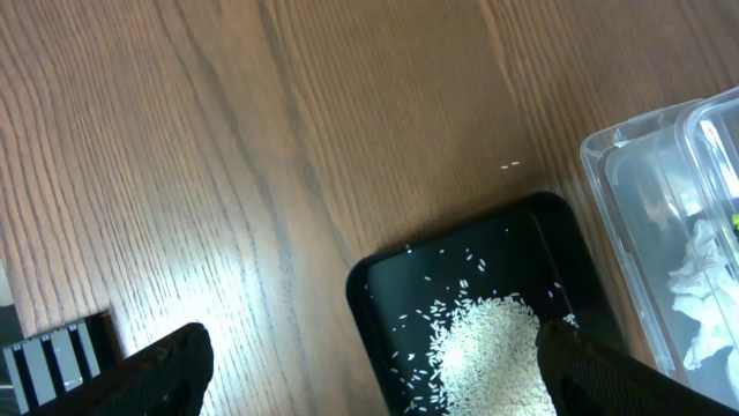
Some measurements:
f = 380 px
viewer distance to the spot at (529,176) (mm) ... 334
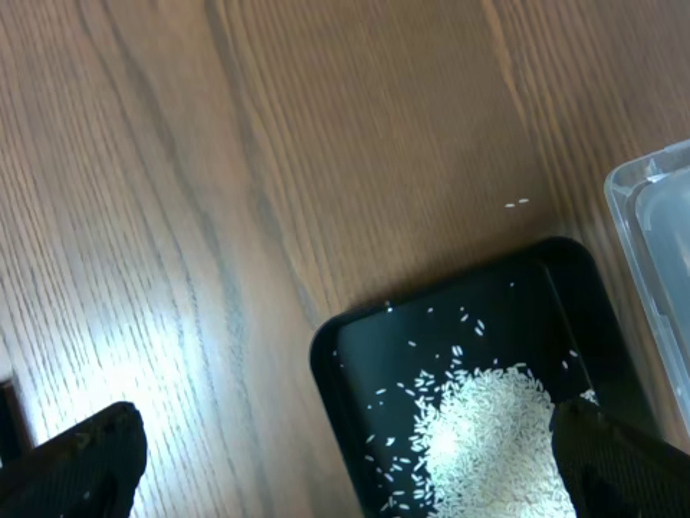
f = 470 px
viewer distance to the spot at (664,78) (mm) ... 351
